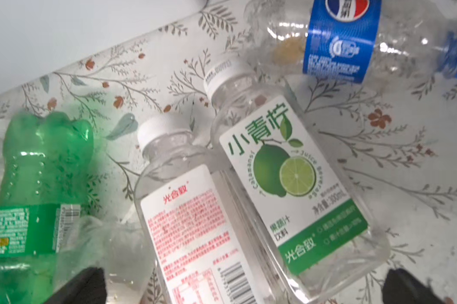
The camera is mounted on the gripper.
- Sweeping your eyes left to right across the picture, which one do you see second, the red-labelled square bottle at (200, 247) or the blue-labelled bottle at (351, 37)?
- The blue-labelled bottle
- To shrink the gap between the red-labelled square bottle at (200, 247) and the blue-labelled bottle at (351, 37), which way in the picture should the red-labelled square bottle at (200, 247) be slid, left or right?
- Right
